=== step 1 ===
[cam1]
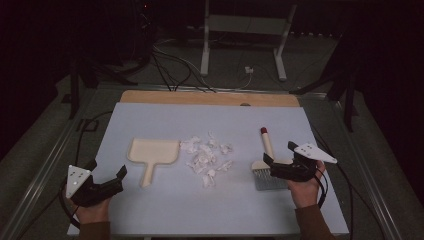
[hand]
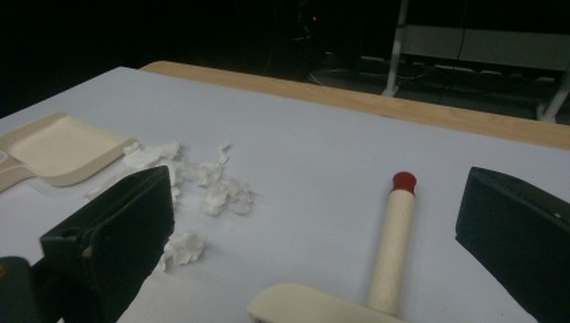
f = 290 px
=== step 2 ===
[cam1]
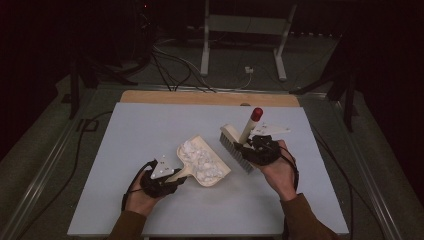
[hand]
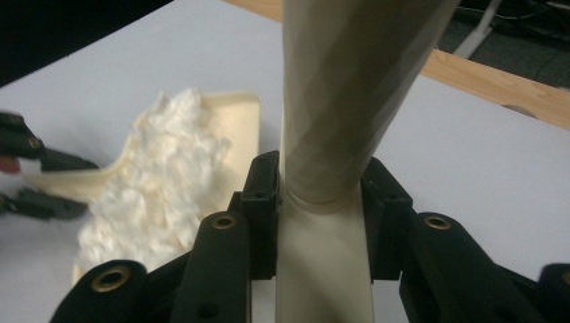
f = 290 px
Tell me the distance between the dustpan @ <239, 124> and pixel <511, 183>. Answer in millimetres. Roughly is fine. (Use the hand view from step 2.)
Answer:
251
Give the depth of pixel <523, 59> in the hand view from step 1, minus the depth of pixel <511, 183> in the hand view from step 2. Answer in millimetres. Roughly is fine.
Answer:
1102
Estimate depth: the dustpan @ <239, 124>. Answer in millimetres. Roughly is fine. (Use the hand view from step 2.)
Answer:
243
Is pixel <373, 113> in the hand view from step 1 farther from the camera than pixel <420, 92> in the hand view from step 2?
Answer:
yep
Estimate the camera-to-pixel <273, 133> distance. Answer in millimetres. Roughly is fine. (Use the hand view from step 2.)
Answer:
317
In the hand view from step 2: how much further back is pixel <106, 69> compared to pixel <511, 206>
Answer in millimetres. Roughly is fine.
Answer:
155
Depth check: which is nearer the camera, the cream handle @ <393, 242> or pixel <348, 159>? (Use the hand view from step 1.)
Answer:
cream handle @ <393, 242>
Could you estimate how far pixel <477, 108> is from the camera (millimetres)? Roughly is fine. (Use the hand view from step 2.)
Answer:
324
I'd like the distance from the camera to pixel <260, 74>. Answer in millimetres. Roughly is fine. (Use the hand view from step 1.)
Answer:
1619
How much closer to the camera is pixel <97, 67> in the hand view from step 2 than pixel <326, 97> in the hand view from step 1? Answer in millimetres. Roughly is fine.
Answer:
83
